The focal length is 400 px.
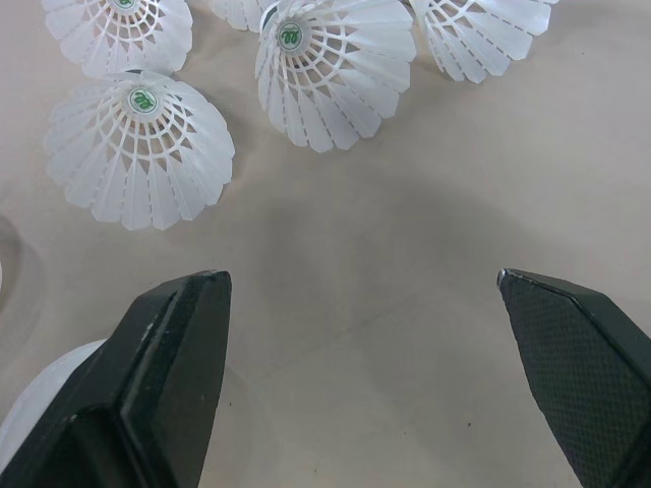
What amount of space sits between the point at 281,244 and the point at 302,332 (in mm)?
34

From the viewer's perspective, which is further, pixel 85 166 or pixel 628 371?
pixel 85 166

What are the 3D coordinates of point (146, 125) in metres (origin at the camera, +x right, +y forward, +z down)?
(-0.077, 0.168, -0.051)

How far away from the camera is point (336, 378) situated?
119 millimetres

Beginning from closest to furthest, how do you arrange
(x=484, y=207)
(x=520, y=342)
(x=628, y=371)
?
(x=628, y=371)
(x=520, y=342)
(x=484, y=207)

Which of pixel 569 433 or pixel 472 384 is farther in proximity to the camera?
pixel 472 384

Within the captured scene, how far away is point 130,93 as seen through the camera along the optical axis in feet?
0.540

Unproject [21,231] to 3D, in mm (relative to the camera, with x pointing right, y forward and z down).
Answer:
(-131, 168, -6)

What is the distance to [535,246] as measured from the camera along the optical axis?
0.407 ft

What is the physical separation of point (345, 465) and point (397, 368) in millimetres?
30

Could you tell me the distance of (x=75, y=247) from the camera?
158mm

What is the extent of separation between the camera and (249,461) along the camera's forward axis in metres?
0.113

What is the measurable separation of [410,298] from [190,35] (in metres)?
0.171

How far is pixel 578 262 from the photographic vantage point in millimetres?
119

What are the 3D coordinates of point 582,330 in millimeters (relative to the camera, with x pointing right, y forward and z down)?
(45, 69, 15)

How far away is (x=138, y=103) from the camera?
168 mm

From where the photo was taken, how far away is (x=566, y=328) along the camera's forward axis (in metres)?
0.074

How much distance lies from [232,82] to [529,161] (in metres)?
0.130

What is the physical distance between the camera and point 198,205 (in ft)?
0.511

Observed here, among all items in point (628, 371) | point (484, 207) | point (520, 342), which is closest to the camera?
point (628, 371)

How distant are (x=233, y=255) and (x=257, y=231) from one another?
0.041 ft

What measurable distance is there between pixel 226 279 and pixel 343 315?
4.8 cm

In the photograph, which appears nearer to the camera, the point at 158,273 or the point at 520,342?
the point at 520,342
